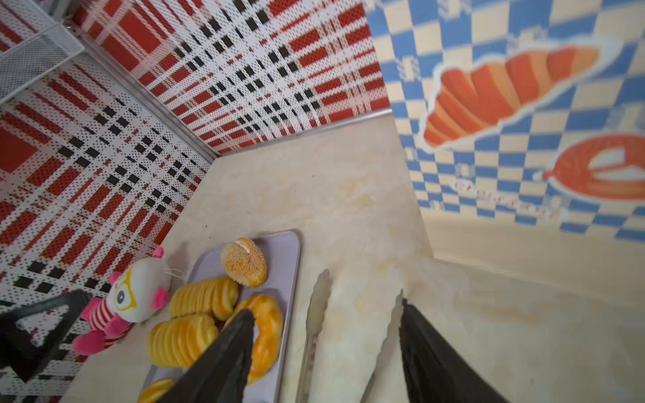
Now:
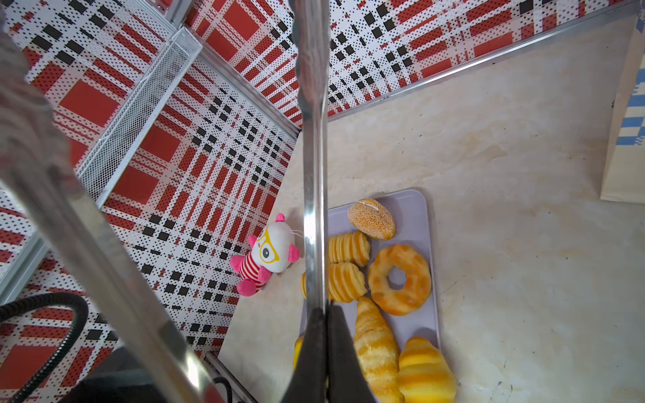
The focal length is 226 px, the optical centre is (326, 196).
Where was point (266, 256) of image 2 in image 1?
[120, 301]
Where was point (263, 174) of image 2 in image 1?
[163, 199]
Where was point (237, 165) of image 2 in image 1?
[125, 186]
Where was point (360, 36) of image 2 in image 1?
[267, 72]
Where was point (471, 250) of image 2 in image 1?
[327, 305]
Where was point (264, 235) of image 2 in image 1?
[125, 275]
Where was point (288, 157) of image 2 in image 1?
[199, 182]
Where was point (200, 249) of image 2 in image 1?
[40, 288]
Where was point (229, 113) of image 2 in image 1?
[124, 126]
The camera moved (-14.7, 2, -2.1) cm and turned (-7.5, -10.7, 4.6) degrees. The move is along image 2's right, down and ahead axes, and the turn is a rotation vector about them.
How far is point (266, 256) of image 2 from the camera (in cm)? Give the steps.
Match in image 1: (120, 301)
Lens distortion: small, but non-square pixels can throw off triangulation
Depth by eye ≈ 53.4 cm
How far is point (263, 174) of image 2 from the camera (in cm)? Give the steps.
Match in image 1: (163, 199)
Lens distortion: small
With the camera's turn undone = (163, 199) rotated by (7.5, 10.7, -4.6) degrees = (219, 181)
Parallax in x = 219 - 263 = -44 px
Pixels from centre = 219 - 326 = -107 px
Depth = (focal length * move right - pixels from centre * move ahead) / parallax = (226 * (-14.7) - (-107) * (-2.1)) / (-44) = (-3322.2 - 224.7) / (-44) = -3546.9 / (-44) = 80.6 cm
